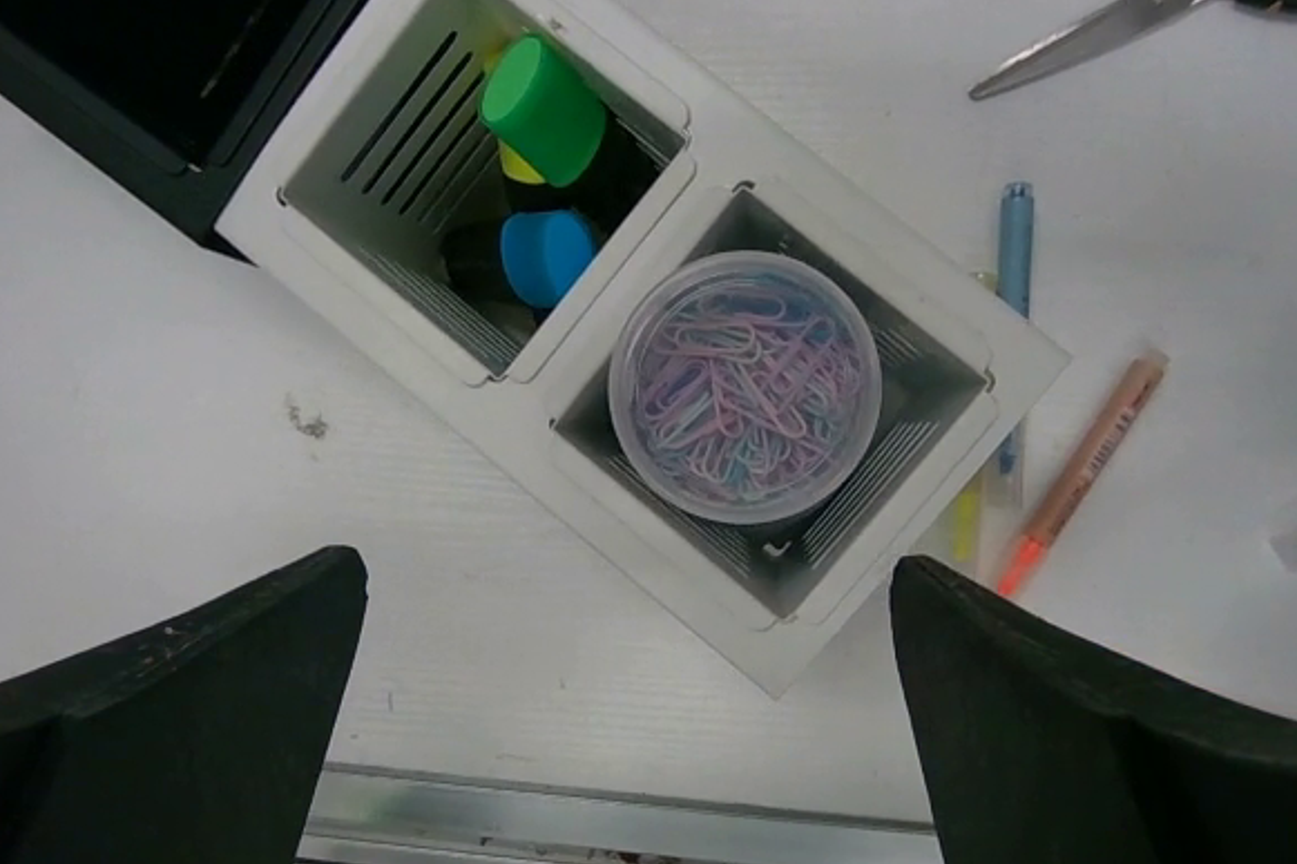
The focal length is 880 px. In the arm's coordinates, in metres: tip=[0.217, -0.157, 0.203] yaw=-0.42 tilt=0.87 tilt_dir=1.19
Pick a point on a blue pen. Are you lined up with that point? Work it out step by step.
Blue pen: pixel (1016, 204)
Where the gripper would land, going straight down: (647, 536)
Error right in the image ≈ 0.127 m
Error up in the image ≈ 0.111 m
Image right, in the arm's axes = (cos(yaw), sin(yaw)) = (cos(-0.42), sin(-0.42)) = (0.913, -0.408)
Image up, in the arm's axes = (-sin(yaw), cos(yaw)) = (0.408, 0.913)
Move = error right · image right + error up · image up = 0.127 · (0.913, -0.408) + 0.111 · (0.408, 0.913) = (0.161, 0.050) m
Goal = tip + move = (0.217, -0.157) + (0.161, 0.050) = (0.378, -0.107) m
Length of the move = √(0.161² + 0.050²) = 0.169 m
Lined up (within 0.02 m)? 0.169 ≥ 0.02, so no
